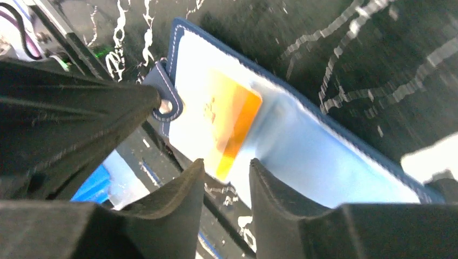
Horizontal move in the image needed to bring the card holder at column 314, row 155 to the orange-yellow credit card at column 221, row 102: left.
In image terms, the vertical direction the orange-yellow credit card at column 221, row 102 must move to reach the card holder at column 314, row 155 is down.
